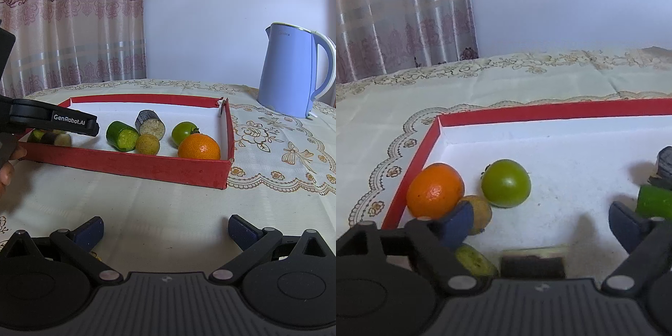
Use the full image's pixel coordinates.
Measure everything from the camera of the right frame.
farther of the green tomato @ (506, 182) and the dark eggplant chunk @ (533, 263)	green tomato
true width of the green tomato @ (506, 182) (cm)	3.5
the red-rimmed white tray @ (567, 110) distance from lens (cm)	26.7
